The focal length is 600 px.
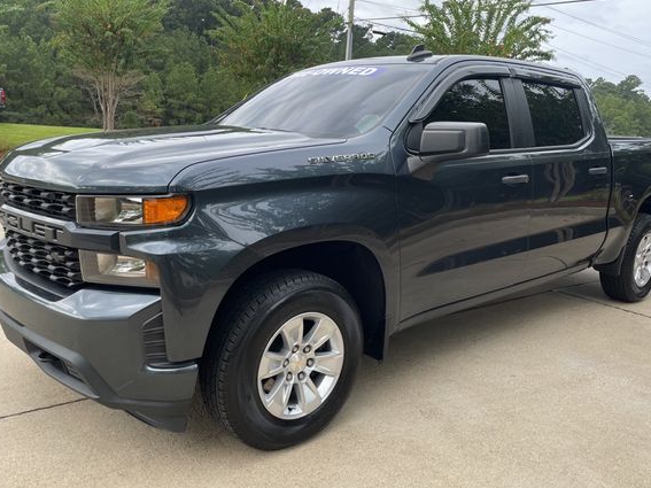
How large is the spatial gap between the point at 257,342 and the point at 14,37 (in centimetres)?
6252

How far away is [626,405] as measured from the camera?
3298mm

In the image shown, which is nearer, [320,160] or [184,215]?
[184,215]

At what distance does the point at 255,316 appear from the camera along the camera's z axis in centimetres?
249

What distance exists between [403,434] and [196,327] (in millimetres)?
1216

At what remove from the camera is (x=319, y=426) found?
2.86 metres

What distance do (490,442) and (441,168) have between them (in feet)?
4.57

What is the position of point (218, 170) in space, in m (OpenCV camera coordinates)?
(-0.42, -0.29, 2.36)

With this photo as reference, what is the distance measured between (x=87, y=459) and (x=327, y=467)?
40.9 inches

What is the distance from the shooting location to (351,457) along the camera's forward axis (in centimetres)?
272

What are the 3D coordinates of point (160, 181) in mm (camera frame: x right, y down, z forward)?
(-610, -229, 2240)

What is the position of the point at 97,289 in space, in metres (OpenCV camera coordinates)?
(-0.87, 0.18, 2.33)

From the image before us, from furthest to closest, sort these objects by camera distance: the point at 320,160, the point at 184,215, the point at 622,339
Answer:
the point at 622,339 > the point at 320,160 > the point at 184,215

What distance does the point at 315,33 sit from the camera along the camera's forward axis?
20.6m

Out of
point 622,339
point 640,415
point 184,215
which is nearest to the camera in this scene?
point 184,215

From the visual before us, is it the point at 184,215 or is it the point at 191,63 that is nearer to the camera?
the point at 184,215

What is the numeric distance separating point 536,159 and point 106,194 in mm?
2675

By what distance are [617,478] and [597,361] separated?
1.41 m

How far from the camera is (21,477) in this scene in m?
2.50

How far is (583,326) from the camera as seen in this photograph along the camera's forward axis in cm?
459

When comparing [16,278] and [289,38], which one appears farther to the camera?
[289,38]

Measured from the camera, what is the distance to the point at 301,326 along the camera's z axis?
269 cm

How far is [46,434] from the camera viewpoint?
9.28 ft
